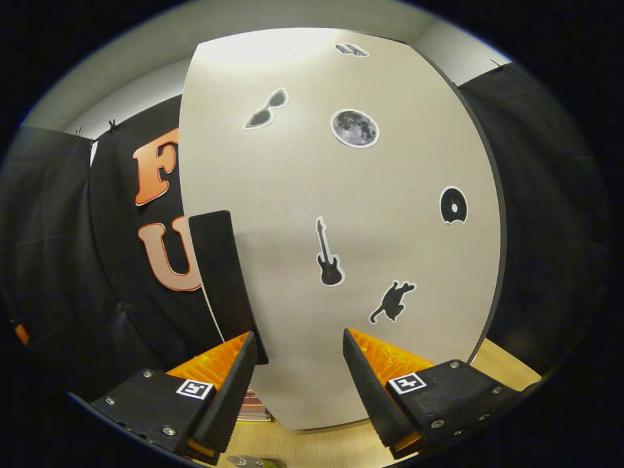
Q1. Along the viewing direction, how far away is the surface at column 154, row 322, in inches?
A1. 26.4 inches.

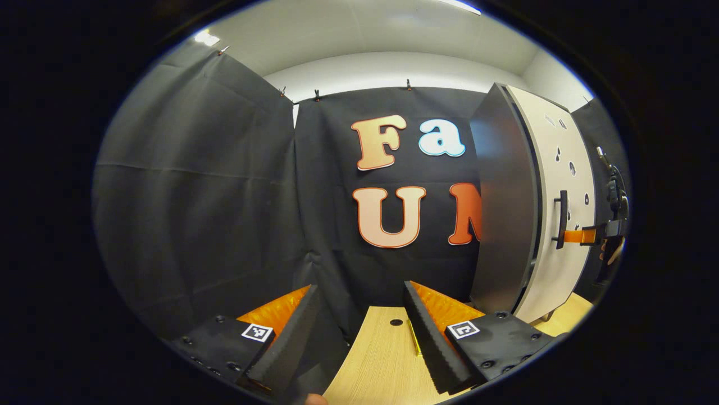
Q2. Along the viewing direction, how far away is the surface at column 328, row 91, in inches?
A2. 40.9 inches.

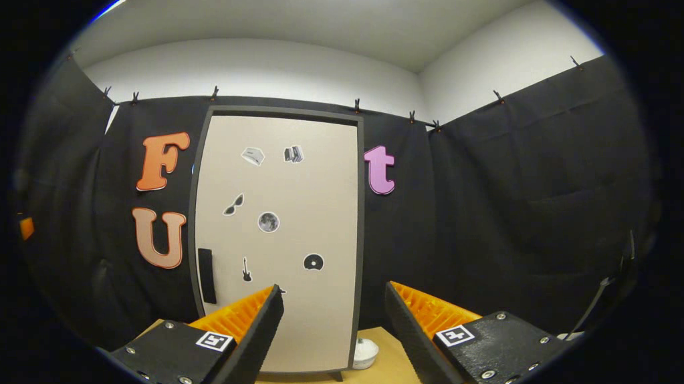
Q3. Along the viewing direction, how far away is the surface at column 267, row 251, in inches?
A3. 17.0 inches.

